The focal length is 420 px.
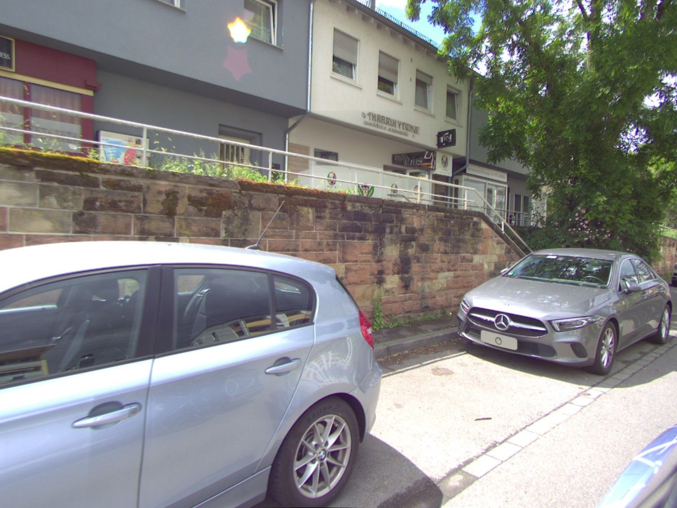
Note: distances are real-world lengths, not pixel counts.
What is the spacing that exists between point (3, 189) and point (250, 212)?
7.56 feet

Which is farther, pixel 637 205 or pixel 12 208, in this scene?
pixel 637 205

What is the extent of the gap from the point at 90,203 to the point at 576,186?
488 inches

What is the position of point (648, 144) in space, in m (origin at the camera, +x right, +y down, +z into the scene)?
(8.94, -3.03, 12.73)

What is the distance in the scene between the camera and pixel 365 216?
6.11 m

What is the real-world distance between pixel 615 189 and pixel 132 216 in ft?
40.7

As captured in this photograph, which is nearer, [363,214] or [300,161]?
[363,214]

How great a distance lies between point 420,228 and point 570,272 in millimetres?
2574

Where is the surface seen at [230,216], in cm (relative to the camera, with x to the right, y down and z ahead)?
(-120, -41, 461)

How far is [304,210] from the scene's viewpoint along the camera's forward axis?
532cm

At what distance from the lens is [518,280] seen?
6.06m

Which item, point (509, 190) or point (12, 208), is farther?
point (509, 190)

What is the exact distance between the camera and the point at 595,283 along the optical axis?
18.4ft

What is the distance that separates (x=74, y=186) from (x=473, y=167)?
654 inches

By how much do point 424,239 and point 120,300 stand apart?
5191 millimetres

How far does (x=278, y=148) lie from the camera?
5.24 metres

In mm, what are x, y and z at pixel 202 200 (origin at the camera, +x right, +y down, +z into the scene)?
(-1439, -542, 4362)

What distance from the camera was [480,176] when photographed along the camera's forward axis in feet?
60.5

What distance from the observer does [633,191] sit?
1213cm

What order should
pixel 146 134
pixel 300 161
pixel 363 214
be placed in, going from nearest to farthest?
pixel 146 134, pixel 363 214, pixel 300 161

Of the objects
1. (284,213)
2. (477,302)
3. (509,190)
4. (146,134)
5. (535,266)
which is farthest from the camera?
(509,190)

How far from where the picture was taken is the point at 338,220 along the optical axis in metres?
5.77

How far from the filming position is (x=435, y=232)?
7382 mm
